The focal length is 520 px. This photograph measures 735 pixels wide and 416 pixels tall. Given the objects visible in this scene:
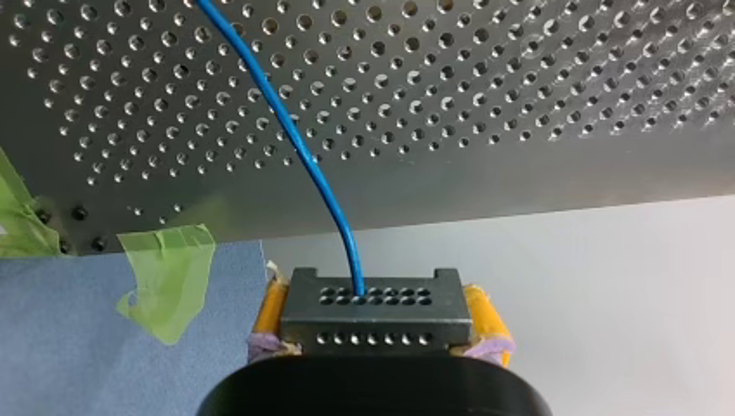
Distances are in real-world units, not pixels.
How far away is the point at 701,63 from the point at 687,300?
1.034 feet

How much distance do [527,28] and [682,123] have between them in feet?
0.421

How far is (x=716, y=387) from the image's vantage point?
2.231 ft

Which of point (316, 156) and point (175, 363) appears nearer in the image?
point (316, 156)

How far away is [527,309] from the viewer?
1.880 feet

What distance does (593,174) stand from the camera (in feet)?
1.204

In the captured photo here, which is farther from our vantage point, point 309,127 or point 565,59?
point 309,127

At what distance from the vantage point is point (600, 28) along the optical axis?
30.3 cm

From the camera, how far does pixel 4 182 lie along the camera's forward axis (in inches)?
14.56

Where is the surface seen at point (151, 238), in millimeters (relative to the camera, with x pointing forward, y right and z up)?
(402, -167, -12)

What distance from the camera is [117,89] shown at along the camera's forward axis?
1.068 feet

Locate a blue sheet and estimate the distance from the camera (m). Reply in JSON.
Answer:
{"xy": [77, 347], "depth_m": 0.549}

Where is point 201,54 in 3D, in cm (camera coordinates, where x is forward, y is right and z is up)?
(31.2, -10.0, 10.0)

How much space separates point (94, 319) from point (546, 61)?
498 millimetres

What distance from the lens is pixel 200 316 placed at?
568 mm

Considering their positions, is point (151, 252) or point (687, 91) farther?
point (151, 252)

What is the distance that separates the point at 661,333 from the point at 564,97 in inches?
15.45

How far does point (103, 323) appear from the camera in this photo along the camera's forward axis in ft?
1.804
